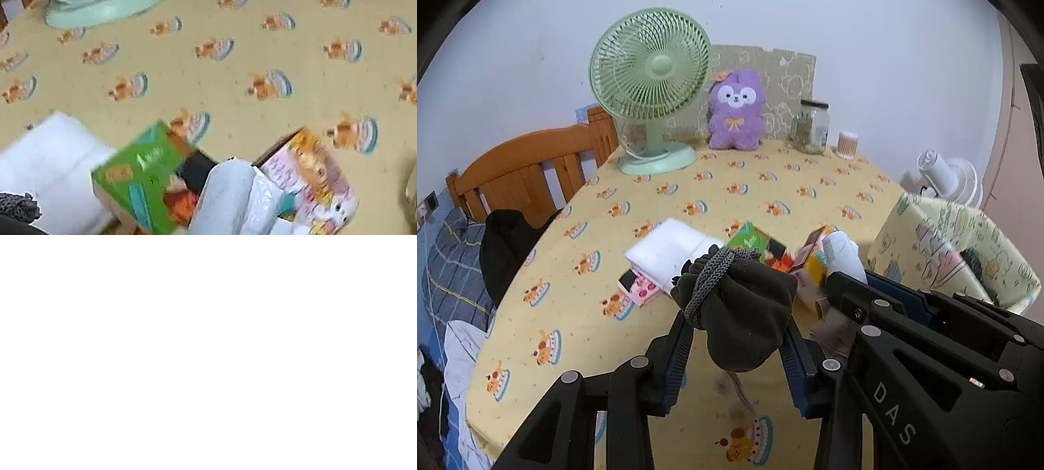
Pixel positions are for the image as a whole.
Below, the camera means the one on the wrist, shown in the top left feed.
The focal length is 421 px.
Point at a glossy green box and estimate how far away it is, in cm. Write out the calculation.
Pixel: (139, 183)
Opposite edges: (125, 221), (188, 142)
Apparent size = √((188 − 125)² + (221 − 142)²) = 101 px
Physical size ≈ 5.4 cm
Distance = focal length × physical size ÷ apparent size = 421 × 5.4 ÷ 101 = 22.5 cm
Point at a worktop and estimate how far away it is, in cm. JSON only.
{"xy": [271, 43], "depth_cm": 36.8}
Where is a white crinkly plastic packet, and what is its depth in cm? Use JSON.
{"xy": [220, 227], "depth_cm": 12.2}
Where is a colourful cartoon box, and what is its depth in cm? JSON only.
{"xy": [315, 187], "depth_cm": 19.6}
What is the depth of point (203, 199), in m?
0.131
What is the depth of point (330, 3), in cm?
42.2
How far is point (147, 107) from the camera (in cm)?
32.2
